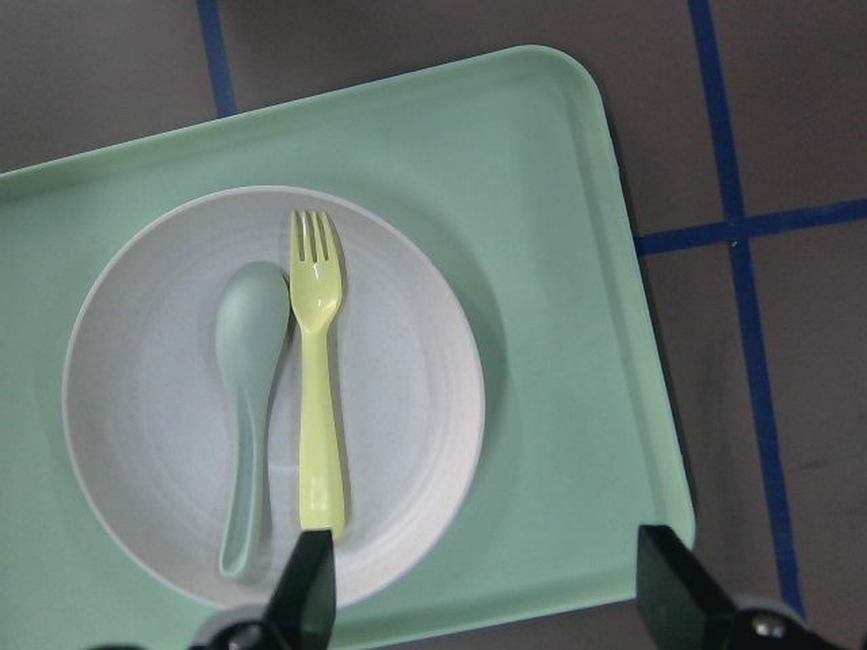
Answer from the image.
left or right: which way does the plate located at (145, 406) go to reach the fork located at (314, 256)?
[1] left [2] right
[2]

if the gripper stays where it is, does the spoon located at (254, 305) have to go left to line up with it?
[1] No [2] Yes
[1]

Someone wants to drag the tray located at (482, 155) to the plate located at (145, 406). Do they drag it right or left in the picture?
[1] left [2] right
[1]

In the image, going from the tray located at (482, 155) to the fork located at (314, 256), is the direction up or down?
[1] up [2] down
[2]

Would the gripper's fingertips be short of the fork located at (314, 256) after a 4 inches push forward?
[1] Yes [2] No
[1]

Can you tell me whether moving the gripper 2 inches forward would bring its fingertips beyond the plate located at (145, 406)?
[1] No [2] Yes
[1]

